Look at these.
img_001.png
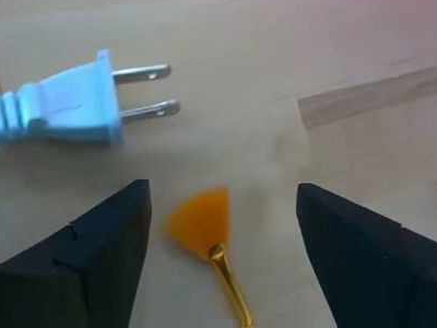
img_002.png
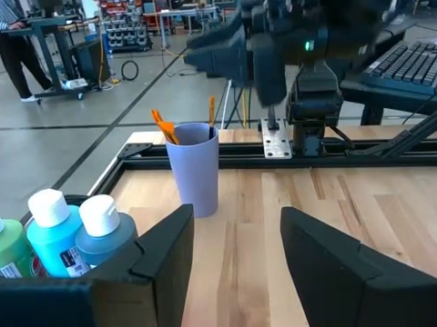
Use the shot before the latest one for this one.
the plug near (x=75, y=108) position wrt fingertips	3.8 cm left, 3.2 cm up, 1.6 cm back
